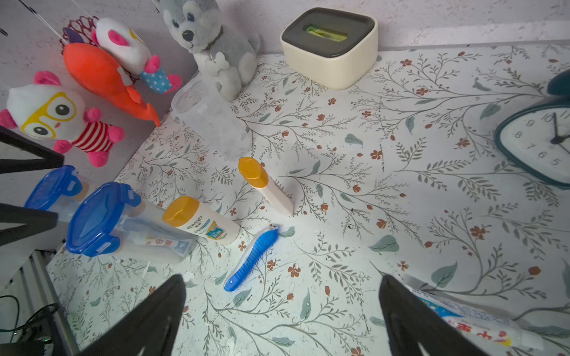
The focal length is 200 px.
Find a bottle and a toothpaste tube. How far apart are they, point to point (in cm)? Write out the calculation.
Bottle: pixel (252, 171), depth ≈ 22.3 cm
Toothpaste tube: pixel (470, 319), depth ≈ 19.0 cm
Gap in the image plane ≈ 25.1 cm
Depth gap = 22.3 - 19.0 = 3.3 cm
Total distance = √(gap in the image plane² + depth gap²) = √(25.1² + 3.3²) = 25.3 cm
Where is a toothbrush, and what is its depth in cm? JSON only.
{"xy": [266, 238], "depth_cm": 29.3}
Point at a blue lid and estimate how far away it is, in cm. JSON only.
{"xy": [96, 218], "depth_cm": 24.0}
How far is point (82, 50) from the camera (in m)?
0.448
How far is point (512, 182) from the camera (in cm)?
23.3
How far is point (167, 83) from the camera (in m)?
0.592
